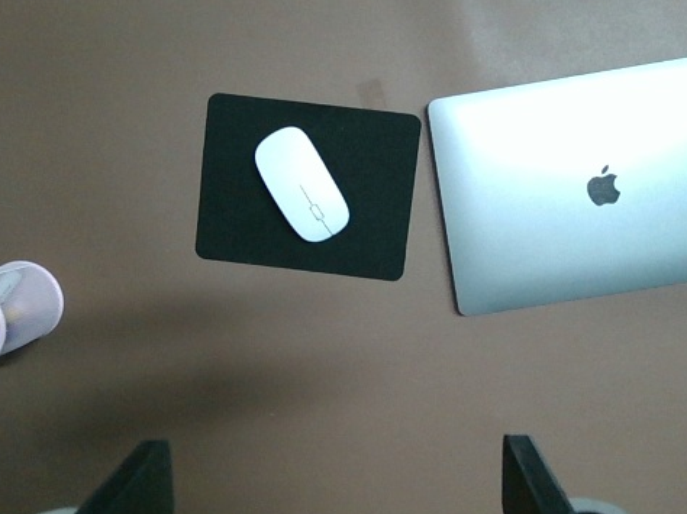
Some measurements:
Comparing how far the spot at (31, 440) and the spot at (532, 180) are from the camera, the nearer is the spot at (532, 180).
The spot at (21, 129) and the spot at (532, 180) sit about 49.8 cm from each other.
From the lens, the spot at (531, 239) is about 52.7 cm away.
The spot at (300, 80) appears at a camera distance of 53.1 cm.
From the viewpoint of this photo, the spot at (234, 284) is 56.4 cm away.
